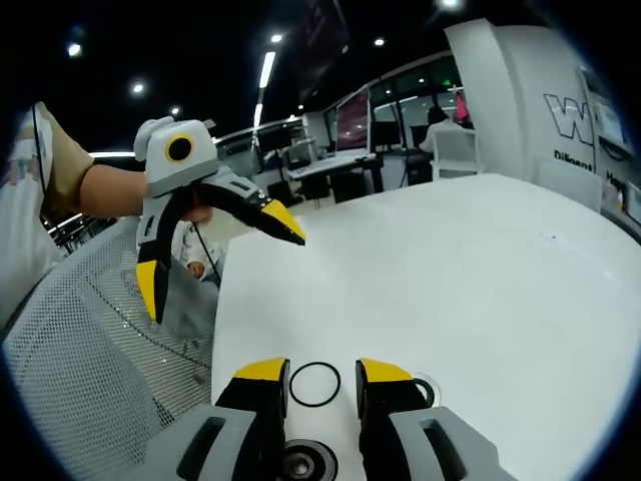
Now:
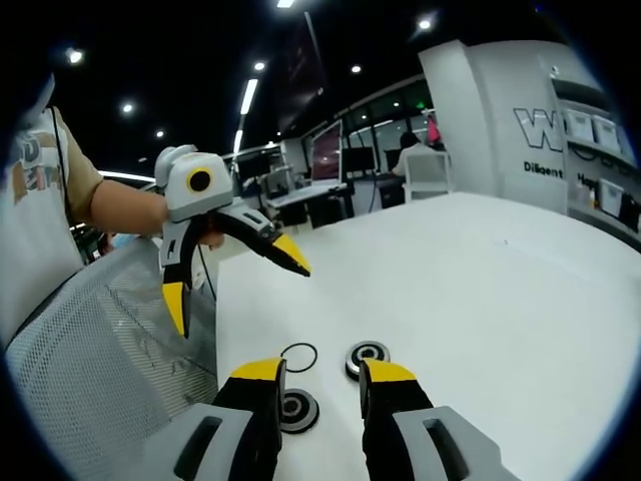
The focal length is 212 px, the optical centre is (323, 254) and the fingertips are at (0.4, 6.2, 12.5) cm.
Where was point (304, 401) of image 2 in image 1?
[318, 459]
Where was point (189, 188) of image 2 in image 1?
[168, 158]
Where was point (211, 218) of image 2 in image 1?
[196, 191]
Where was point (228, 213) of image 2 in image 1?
[214, 183]
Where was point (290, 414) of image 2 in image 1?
[301, 477]
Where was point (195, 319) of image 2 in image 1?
[194, 313]
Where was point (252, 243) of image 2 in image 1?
[241, 212]
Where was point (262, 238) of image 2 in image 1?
[250, 206]
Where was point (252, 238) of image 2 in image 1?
[240, 208]
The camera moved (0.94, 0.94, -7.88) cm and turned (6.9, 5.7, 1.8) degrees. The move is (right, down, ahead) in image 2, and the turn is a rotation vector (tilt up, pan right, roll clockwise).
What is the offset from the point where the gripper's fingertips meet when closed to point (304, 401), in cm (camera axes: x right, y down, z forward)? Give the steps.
In image 1: (318, 459)
Lens distortion: too large to triangulate
Depth: about 14.5 cm
Right of the camera: about -1.5 cm
Down from the camera: about 12.1 cm
From the fingertips = (right, down, depth) - fingertips = (-1.5, 12.1, 14.5) - (0.4, 6.2, 12.5) = (-1.9, 5.9, 2.0) cm
Between the fingers? no
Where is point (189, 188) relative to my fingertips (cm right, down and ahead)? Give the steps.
In image 1: (168, 158)
Lens distortion: too large to triangulate
Depth: about 17.9 cm
Right of the camera: about -13.7 cm
Down from the camera: about -6.8 cm
From the fingertips = (right, down, depth) - fingertips = (-13.7, -6.8, 17.9) - (0.4, 6.2, 12.5) = (-14.1, -13.0, 5.4) cm
Between the fingers? no
